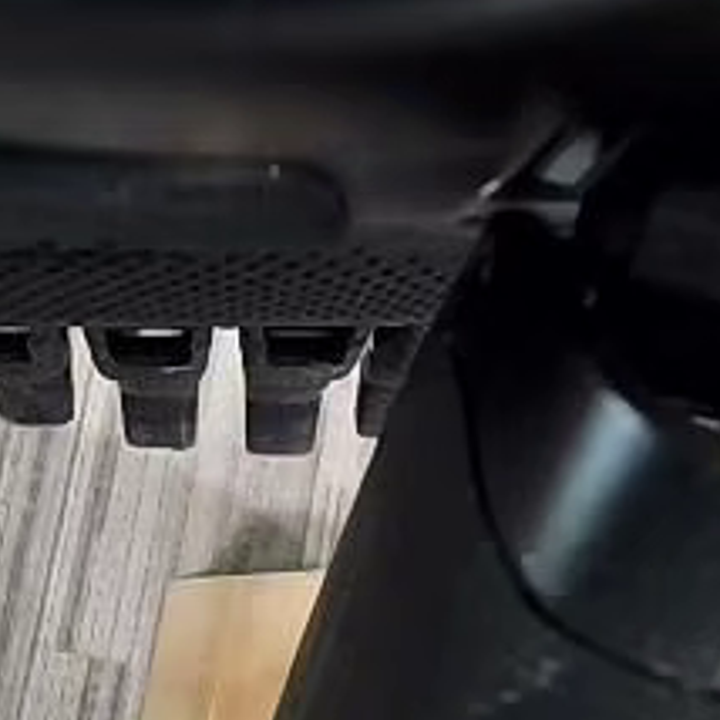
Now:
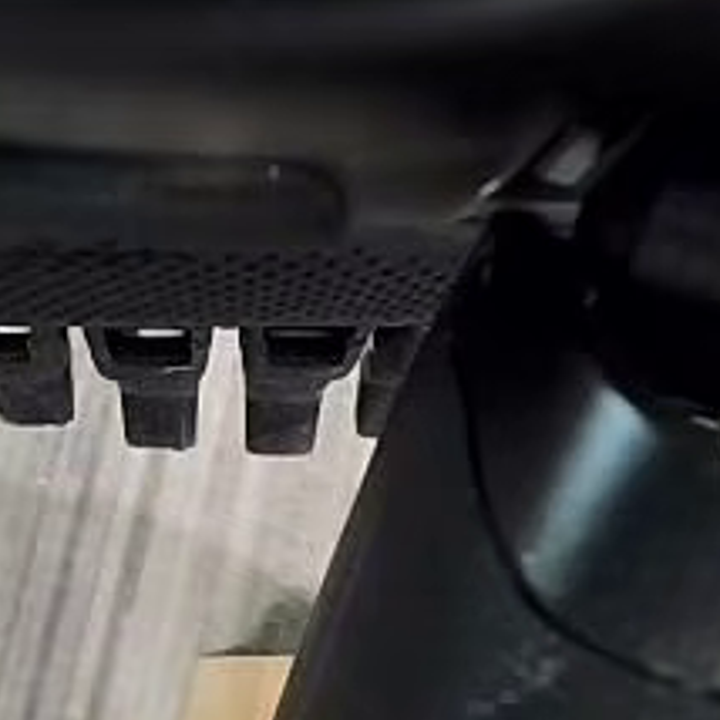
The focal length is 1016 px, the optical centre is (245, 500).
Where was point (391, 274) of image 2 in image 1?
on the gripper
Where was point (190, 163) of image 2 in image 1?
on the gripper
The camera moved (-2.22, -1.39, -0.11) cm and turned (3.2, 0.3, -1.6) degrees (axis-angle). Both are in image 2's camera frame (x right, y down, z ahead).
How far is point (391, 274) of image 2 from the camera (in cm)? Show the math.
In image 1: it moves with the camera, so can't triangulate
Depth: about 9.2 cm
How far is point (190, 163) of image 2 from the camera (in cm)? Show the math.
In image 1: it moves with the camera, so can't triangulate
Depth: about 6.2 cm
